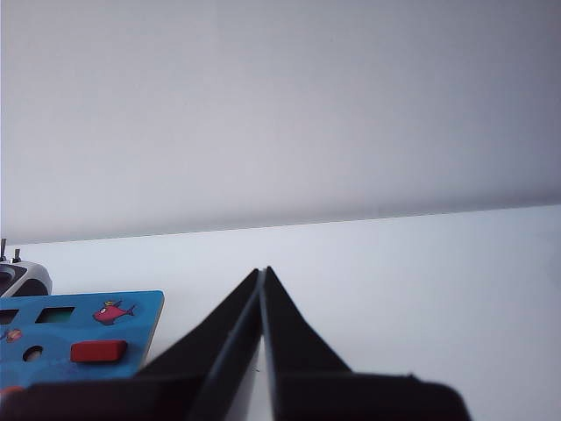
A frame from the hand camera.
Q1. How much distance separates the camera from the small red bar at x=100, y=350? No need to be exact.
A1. 26 centimetres

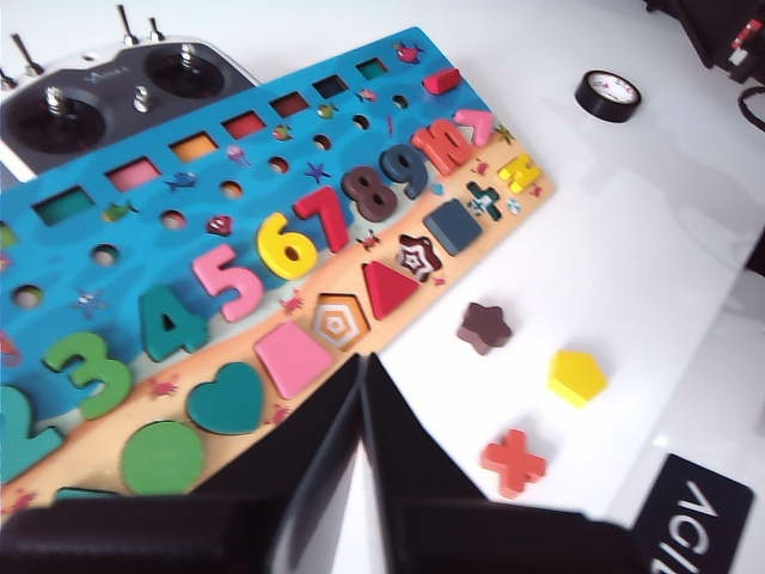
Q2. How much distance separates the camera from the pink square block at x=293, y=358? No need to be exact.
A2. 31 centimetres

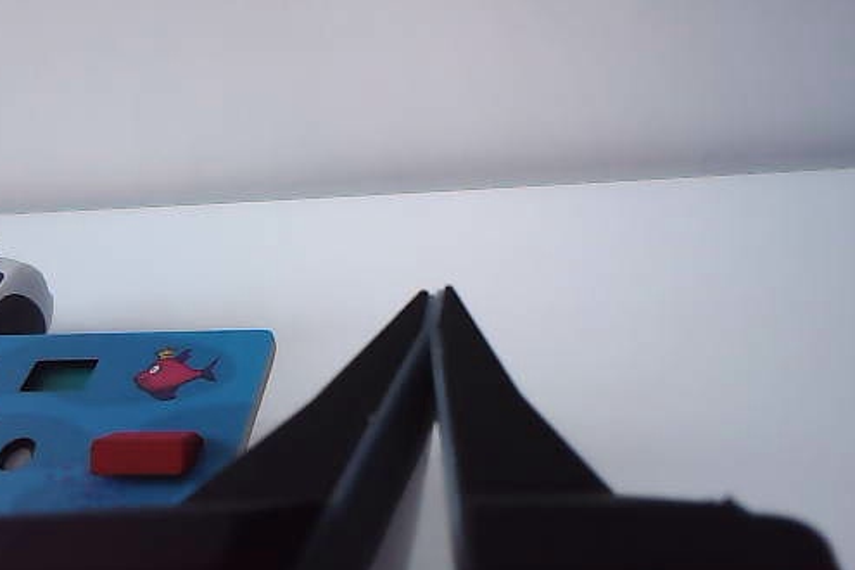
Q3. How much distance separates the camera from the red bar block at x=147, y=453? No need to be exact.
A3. 26 centimetres

